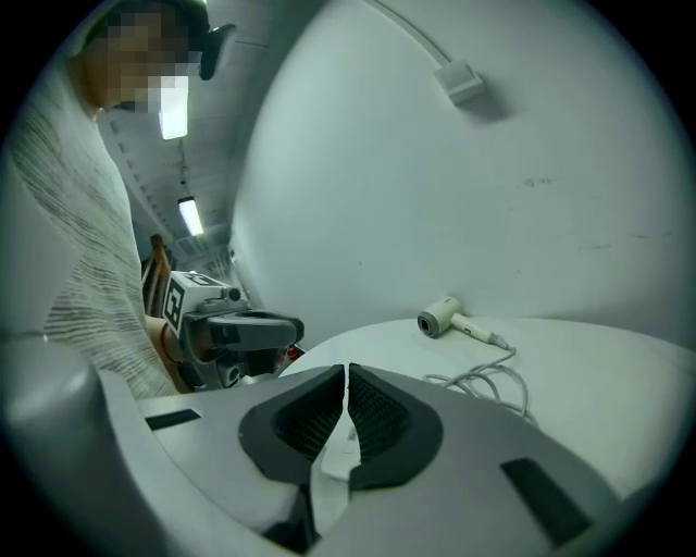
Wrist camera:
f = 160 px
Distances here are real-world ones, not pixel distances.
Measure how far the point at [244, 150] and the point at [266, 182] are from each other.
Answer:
Roughly 58.6 centimetres.
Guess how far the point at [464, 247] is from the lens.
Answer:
Roughly 35.8 centimetres.
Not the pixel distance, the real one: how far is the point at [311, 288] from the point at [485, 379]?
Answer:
Roughly 94.0 centimetres.
